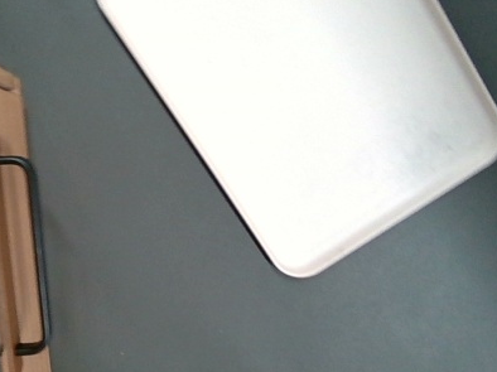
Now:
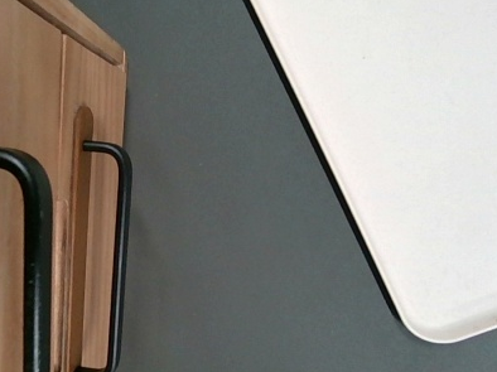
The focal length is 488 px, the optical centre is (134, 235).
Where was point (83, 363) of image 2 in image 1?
[22, 340]
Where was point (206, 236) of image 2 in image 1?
[110, 223]
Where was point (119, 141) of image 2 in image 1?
[23, 153]
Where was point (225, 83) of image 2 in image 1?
[104, 94]
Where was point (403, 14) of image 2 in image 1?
[232, 25]
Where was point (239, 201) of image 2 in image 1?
[132, 189]
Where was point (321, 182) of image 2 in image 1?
[194, 164]
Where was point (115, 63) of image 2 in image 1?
[10, 89]
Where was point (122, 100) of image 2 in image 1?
[21, 118]
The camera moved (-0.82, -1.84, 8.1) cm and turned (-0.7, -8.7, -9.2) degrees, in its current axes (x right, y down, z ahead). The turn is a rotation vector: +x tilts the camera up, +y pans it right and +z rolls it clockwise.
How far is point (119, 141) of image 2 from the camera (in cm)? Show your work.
Same point in image 1: (23, 153)
Lens distortion: small
Corrected for the turn = (23, 153) rotated by (0.7, 8.7, 9.2) degrees = (113, 138)
Parallax in x = 113 - 119 = -6 px, too small to triangulate
Depth ≈ 41.5 cm
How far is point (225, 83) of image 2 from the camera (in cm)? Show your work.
Same point in image 1: (104, 94)
Lens distortion: small
Corrected for the turn = (104, 94) rotated by (0.7, 8.7, 9.2) degrees = (202, 90)
Parallax in x = 202 - 225 = -23 px
Pixels from centre = 202 - 134 = 68 px
Depth = (focal length · move right - pixels from centre · move ahead) / parallax = (488 · (-0.82) - 68 · 8.1) / (-23) = (-400.16 - 550.8) / (-23) = -950.96 / (-23) = 41.3 cm
